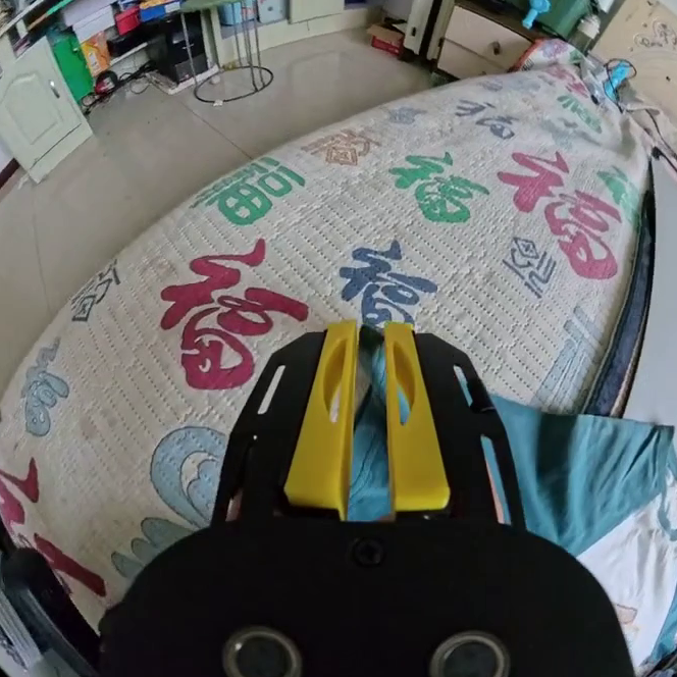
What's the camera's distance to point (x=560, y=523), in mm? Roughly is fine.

~213 mm.

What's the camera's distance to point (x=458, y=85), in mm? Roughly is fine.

~476 mm.

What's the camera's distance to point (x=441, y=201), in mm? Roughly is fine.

~344 mm.

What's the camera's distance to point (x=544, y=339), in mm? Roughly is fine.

~288 mm.

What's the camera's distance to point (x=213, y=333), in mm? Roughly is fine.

~282 mm.

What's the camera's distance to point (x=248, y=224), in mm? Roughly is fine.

~319 mm.

